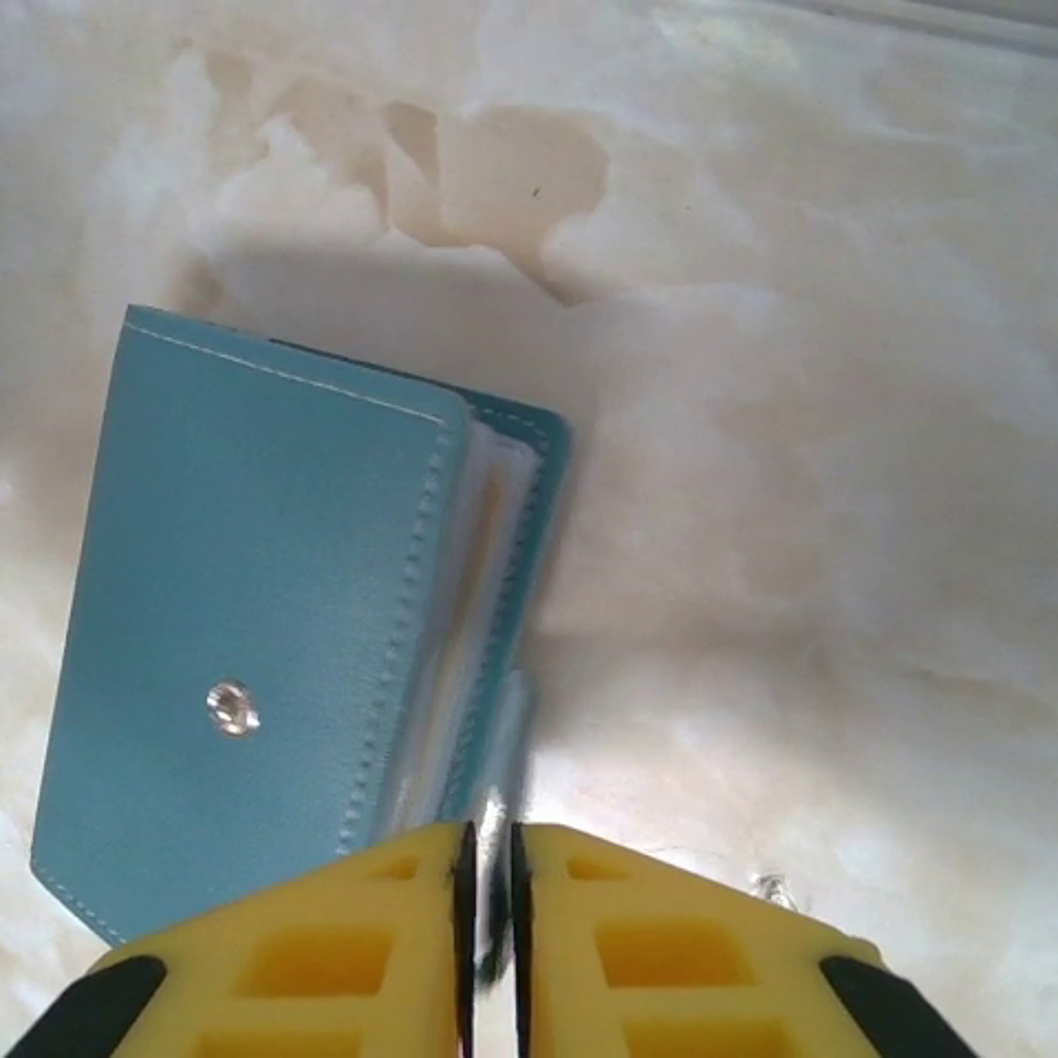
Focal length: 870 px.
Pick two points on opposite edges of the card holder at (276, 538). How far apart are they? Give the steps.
Real span ≈ 7.4 cm
Edge pixels: (71, 612), (502, 703)
Span in pixels = √((502 - 71)² + (703 - 612)²) = 441 px
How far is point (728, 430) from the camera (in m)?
0.138
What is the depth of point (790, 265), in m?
0.133
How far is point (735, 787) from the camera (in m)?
0.144
